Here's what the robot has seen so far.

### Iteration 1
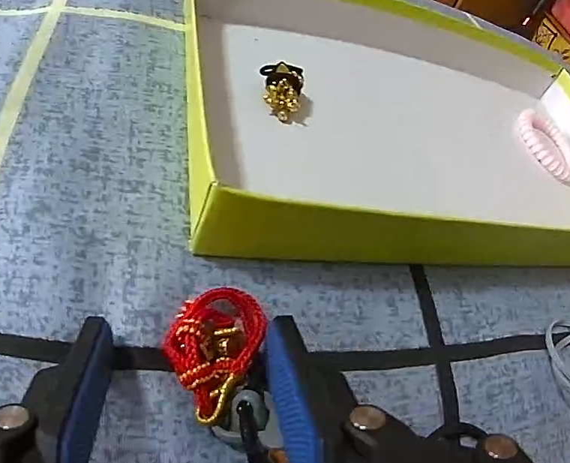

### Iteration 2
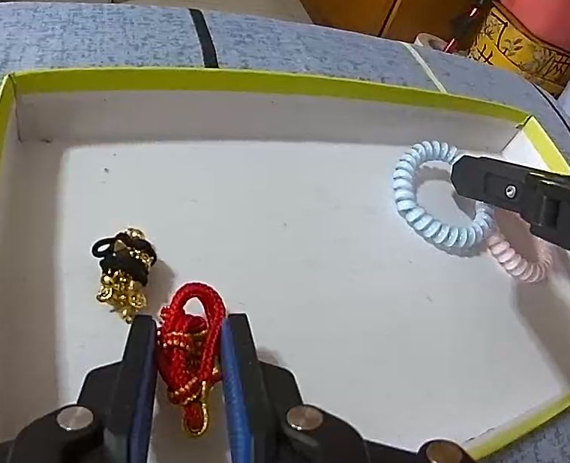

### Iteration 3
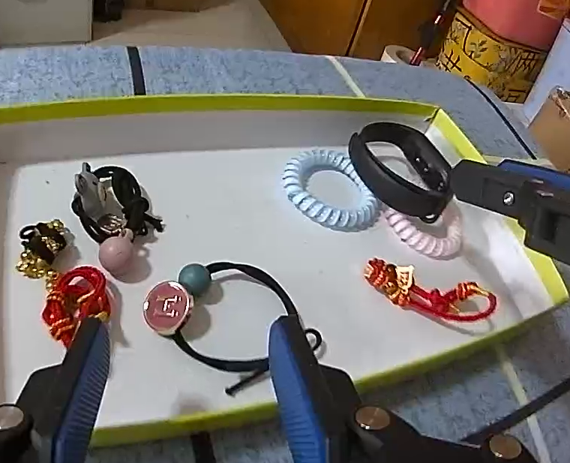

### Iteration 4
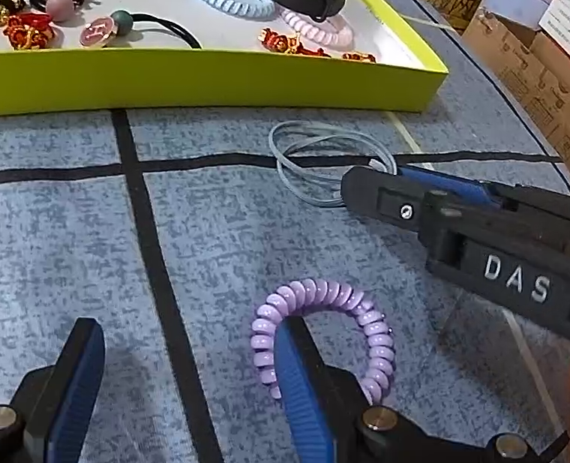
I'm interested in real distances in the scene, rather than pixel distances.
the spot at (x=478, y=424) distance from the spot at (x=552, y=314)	3.2 in
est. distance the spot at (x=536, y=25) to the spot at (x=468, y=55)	26.8 in
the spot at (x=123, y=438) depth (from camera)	4.3 in
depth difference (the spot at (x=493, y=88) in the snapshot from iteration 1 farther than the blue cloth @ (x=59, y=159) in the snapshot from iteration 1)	5.4 in
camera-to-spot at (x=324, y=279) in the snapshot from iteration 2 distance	6.5 in
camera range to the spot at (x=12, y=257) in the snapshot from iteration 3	6.6 in
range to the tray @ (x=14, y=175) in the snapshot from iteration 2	5.5 in
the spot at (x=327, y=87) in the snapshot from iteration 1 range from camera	8.4 in
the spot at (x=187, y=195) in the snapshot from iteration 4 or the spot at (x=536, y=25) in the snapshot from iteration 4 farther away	The spot at (x=536, y=25) in the snapshot from iteration 4
